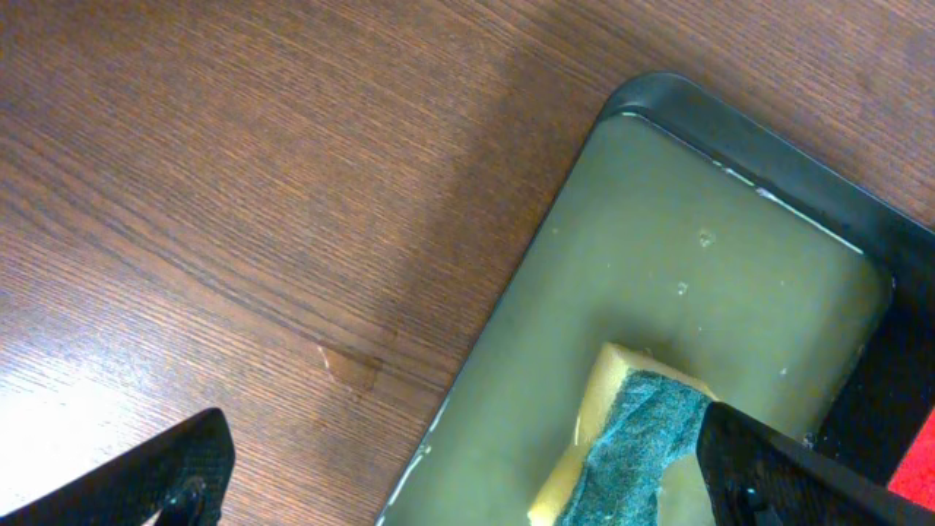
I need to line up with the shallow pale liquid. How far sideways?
101 millimetres right
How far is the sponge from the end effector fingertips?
135 millimetres
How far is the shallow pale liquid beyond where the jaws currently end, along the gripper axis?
134 millimetres
